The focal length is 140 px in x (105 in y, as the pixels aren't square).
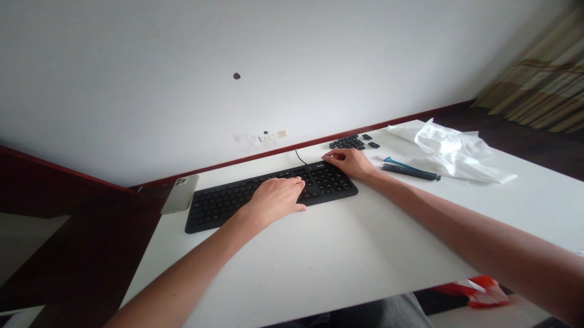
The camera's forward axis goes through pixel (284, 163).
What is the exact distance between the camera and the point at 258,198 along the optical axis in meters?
0.24

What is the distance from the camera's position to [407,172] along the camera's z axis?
0.33 m

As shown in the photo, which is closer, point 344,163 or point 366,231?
point 366,231

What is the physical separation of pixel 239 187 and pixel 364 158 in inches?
13.15

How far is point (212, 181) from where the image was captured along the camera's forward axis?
1.461ft

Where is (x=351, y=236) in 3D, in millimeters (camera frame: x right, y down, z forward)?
(128, 183, 268)

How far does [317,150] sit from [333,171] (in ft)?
0.42

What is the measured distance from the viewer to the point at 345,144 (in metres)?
0.47

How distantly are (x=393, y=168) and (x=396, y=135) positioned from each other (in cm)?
17.9

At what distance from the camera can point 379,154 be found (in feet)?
1.33

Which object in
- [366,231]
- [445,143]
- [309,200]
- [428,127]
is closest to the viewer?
[366,231]

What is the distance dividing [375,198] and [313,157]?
21.3 centimetres

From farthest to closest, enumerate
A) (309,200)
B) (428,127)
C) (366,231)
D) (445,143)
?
(428,127)
(445,143)
(309,200)
(366,231)

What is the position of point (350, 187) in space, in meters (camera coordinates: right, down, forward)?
(0.158, 0.078, 0.338)

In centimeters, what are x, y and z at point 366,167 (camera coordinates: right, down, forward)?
(18.6, 1.4, 31.8)

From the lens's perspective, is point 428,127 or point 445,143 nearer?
point 445,143

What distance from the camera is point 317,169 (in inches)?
15.48

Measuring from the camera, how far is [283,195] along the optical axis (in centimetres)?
25.0

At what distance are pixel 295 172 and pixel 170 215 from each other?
1.261ft

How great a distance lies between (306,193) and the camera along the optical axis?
34.0 cm

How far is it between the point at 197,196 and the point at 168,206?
0.10m

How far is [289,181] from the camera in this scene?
0.28m

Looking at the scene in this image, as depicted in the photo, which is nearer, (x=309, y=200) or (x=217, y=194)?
(x=309, y=200)
